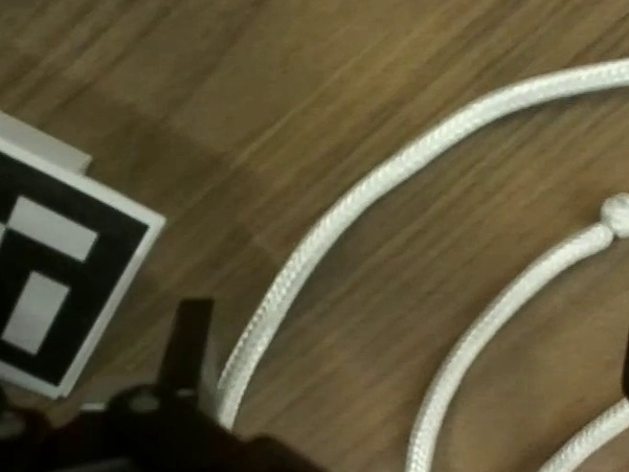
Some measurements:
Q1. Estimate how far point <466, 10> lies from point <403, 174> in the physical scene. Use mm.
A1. 41 mm

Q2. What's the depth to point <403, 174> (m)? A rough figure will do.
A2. 0.19 m

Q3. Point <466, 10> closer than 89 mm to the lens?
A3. no

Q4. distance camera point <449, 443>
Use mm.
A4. 213 mm

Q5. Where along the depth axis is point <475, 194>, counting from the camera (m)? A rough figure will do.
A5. 0.19 m

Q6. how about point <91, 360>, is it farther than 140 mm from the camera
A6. yes

